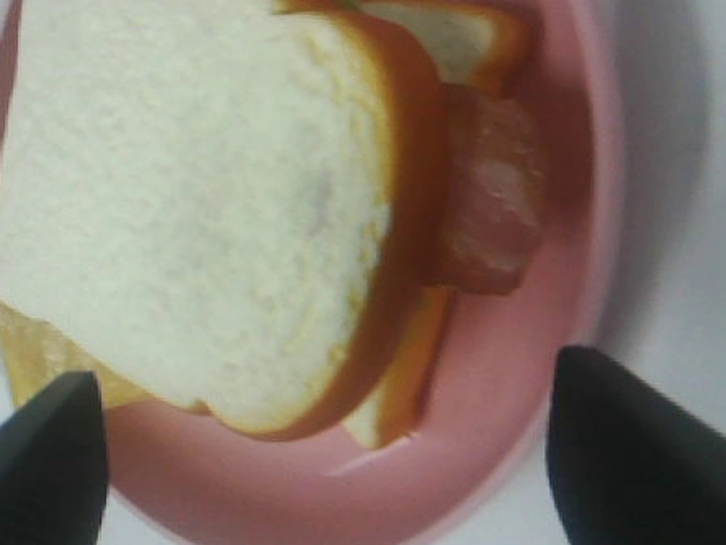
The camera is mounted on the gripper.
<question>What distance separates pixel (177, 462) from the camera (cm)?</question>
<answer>Approximately 25.1 centimetres.</answer>
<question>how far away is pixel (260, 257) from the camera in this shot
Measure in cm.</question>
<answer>Approximately 16.8 centimetres.</answer>
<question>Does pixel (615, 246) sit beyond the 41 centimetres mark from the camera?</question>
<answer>No.</answer>
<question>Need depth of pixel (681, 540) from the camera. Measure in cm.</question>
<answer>Approximately 8.7 centimetres.</answer>
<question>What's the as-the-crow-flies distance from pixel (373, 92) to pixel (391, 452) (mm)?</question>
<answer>Approximately 106 millimetres.</answer>
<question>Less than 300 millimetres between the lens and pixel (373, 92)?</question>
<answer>Yes.</answer>
